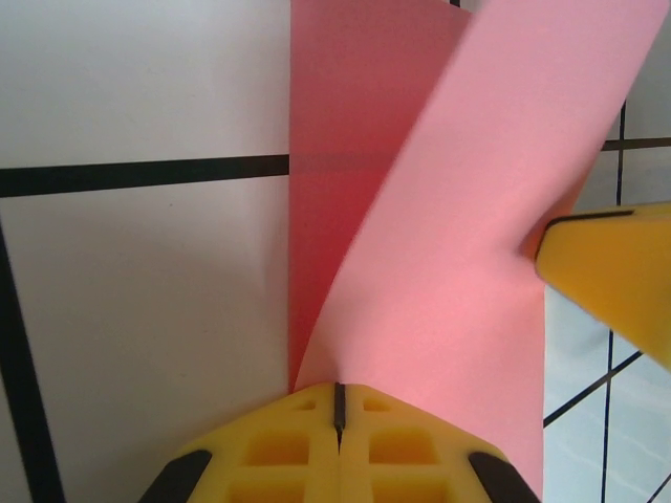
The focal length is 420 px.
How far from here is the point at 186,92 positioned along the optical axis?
0.070m

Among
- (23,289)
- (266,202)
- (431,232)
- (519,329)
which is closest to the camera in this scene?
(23,289)

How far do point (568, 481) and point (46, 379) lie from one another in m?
0.195

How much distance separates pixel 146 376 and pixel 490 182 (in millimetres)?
95

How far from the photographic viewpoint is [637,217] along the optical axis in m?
0.099

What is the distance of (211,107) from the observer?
0.073 m

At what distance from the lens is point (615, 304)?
96 millimetres

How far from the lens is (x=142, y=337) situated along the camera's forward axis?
2.78 inches

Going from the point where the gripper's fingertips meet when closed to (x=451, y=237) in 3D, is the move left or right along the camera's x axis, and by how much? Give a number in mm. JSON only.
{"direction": "right", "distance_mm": 29}

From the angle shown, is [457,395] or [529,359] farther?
[529,359]

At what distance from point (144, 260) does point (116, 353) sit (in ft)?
0.053

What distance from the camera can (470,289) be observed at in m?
0.116

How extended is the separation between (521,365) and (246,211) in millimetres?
109

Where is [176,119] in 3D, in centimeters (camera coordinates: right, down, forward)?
(-2.7, -2.3, 7.0)

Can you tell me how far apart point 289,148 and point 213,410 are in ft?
0.175

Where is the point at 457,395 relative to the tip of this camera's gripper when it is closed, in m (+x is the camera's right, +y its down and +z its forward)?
(0.034, 0.006, 0.024)

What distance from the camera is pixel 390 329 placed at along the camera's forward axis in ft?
0.325

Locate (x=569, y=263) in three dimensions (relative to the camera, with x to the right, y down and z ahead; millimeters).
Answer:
(61, 2, 106)

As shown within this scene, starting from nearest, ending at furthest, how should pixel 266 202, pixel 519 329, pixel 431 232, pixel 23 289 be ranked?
pixel 23 289, pixel 266 202, pixel 431 232, pixel 519 329

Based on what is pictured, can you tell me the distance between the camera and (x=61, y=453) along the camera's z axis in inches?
2.59

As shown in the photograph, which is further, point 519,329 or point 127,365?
point 519,329

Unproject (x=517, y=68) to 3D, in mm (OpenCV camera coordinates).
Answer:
(51, -51, 113)

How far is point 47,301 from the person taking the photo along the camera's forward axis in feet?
0.205

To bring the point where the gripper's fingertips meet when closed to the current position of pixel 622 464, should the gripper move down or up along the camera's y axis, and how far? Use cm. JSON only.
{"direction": "down", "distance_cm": 7.0}

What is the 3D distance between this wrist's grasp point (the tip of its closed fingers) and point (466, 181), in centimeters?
6.4

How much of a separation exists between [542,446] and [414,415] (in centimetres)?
11.1

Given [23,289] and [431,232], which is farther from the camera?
[431,232]
